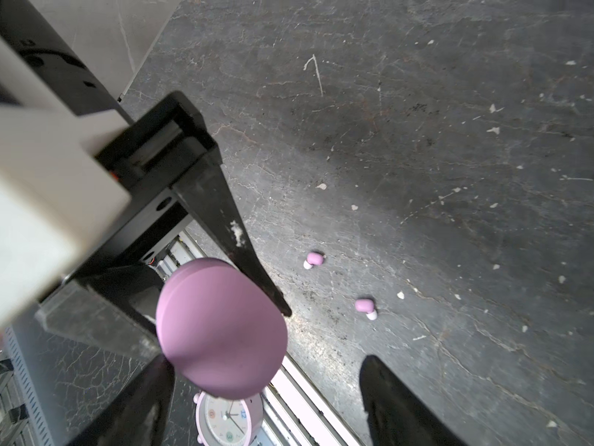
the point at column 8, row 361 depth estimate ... 19 in.
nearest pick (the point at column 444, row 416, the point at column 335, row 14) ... The point at column 444, row 416.
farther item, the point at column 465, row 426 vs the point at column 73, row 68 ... The point at column 465, row 426.
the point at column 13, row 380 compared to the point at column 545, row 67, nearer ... The point at column 545, row 67.
